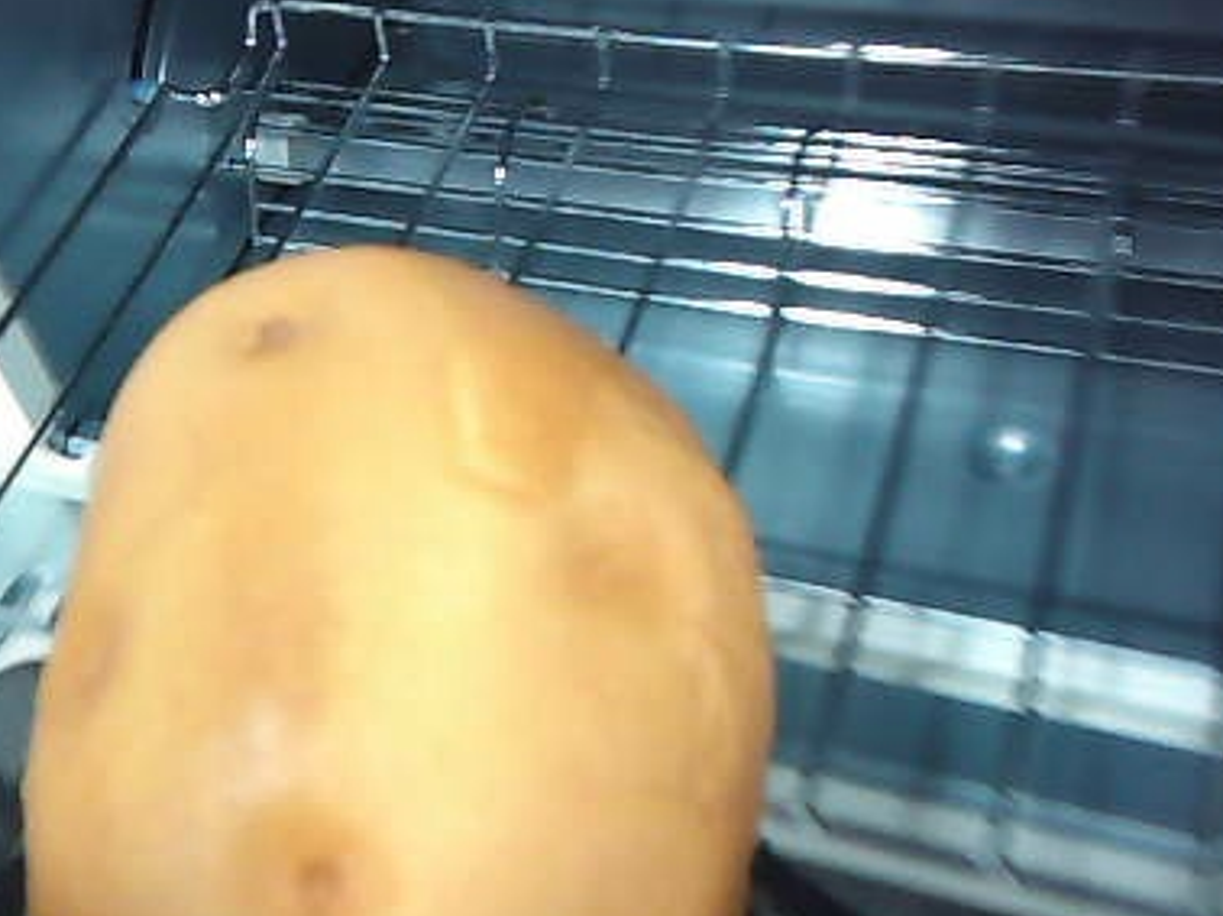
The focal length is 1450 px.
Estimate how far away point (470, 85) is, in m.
0.362
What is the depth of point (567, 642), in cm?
9.4
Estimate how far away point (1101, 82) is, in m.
0.315
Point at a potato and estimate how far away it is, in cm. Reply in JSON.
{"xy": [409, 771], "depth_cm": 8.8}
